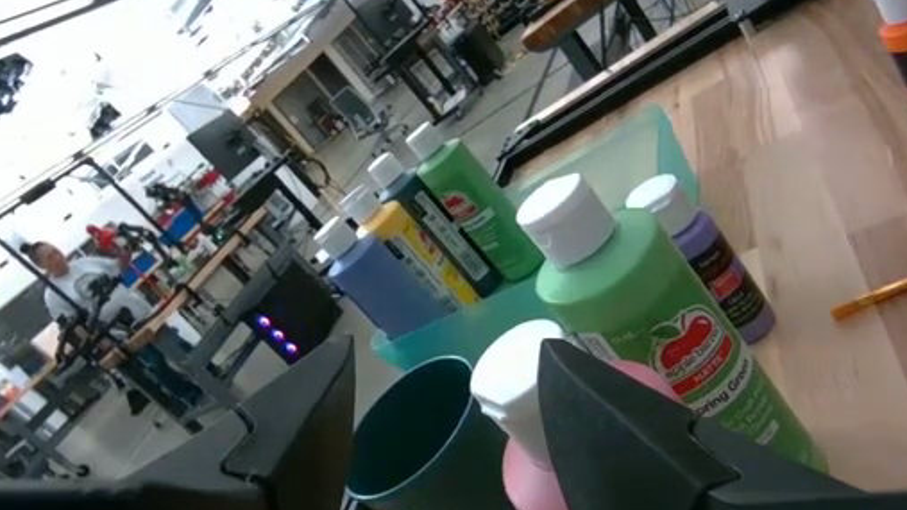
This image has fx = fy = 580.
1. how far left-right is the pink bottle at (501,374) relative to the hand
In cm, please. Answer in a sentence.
The lateral shift required before the jaws line up with the pink bottle at (501,374) is 1.2 cm right.
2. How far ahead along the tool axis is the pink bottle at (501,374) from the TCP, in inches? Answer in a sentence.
Moving straight along its axis, the tool tip reaches the level of the pink bottle at (501,374) after 0.9 in.
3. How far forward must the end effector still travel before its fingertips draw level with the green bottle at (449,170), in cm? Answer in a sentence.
Only counting the approach direction, the green bottle at (449,170) is forward of the fingertip plane by 40.1 cm.
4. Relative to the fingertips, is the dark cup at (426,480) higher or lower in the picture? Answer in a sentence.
The dark cup at (426,480) is lower in the picture.
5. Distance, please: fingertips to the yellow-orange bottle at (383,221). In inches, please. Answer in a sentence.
The yellow-orange bottle at (383,221) sits 14.8 in from the gripper's fingertips.
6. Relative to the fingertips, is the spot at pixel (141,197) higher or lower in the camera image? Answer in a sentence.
The spot at pixel (141,197) is higher in the camera image.
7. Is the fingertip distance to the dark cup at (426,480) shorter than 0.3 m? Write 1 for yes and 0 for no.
1
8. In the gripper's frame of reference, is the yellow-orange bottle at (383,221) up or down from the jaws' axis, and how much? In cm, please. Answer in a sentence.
In the end effector's frame, the vertical correction needed to align with the yellow-orange bottle at (383,221) is 6.8 cm down.
